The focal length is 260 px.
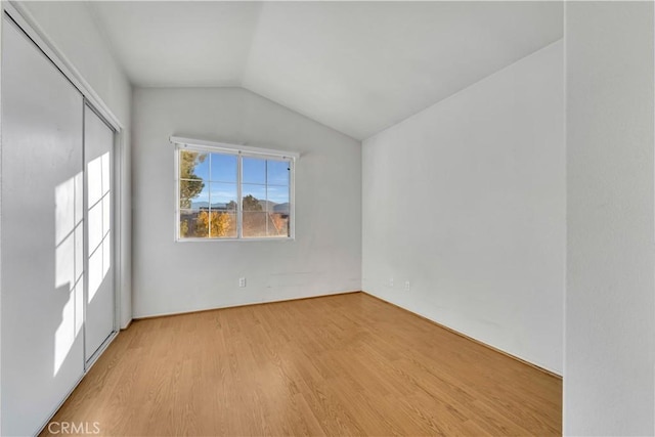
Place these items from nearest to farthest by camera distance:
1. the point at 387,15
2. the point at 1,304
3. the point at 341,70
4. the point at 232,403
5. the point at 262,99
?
the point at 1,304 < the point at 232,403 < the point at 387,15 < the point at 341,70 < the point at 262,99

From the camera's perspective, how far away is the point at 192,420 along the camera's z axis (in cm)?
147

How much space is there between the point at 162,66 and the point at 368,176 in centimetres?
290

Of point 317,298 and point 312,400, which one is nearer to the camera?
point 312,400

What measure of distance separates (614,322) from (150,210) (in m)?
3.65

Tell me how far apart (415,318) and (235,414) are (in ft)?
7.15

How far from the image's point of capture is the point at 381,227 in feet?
12.5

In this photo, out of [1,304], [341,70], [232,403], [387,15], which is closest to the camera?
[1,304]

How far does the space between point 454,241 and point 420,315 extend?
1.03 meters

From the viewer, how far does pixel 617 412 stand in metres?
0.62

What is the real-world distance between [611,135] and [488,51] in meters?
1.95

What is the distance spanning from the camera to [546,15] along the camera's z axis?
1719 mm

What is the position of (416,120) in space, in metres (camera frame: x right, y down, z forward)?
(1.09, -1.20, 3.18)

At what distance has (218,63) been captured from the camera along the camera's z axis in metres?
2.83

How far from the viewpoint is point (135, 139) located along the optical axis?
296 centimetres

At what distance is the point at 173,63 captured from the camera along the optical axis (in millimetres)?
2672

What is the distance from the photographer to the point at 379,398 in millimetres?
1656

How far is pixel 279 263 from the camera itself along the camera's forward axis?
12.0 ft

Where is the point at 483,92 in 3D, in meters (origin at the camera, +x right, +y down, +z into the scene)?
(1.45, -1.17, 2.40)

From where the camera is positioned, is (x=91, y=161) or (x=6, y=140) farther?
(x=91, y=161)

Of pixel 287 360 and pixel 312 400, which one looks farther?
pixel 287 360

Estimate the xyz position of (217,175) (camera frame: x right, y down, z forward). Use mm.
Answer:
(-1431, -559, 3369)

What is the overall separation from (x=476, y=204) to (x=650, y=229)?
6.68ft
